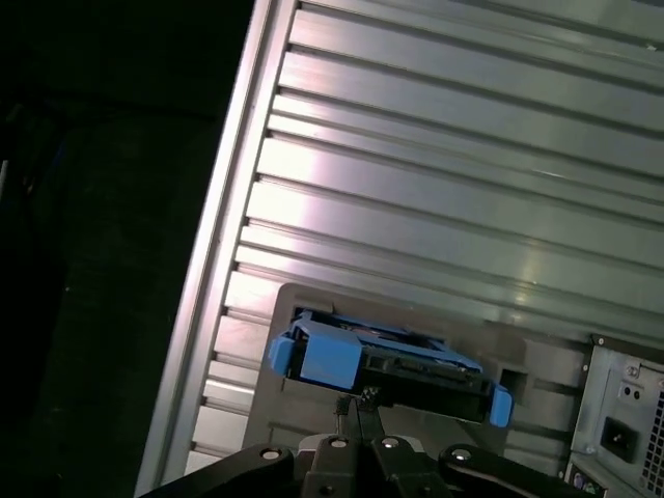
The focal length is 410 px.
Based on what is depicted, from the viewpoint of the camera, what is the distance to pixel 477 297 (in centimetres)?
35.9

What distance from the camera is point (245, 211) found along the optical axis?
36.0 cm

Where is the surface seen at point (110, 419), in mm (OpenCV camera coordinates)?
(-615, 461, 1138)

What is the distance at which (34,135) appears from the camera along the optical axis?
3.697 ft

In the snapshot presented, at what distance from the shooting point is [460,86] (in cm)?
36.2

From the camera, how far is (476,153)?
361mm

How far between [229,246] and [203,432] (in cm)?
16.2

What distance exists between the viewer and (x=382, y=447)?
11.5cm

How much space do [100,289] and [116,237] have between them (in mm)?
156

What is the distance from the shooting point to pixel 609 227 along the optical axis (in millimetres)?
360

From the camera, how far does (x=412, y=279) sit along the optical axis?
0.359 metres

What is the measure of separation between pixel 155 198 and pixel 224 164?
90.5 centimetres

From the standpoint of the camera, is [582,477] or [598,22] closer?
[582,477]

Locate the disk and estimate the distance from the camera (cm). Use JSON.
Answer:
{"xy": [384, 364], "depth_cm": 20.3}

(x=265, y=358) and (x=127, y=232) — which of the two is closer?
(x=265, y=358)

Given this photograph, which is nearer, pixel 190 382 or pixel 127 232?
pixel 190 382

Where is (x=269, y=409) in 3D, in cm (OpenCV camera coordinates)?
(-5.1, 13.0, 34.4)

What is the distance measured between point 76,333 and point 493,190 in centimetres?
119.9
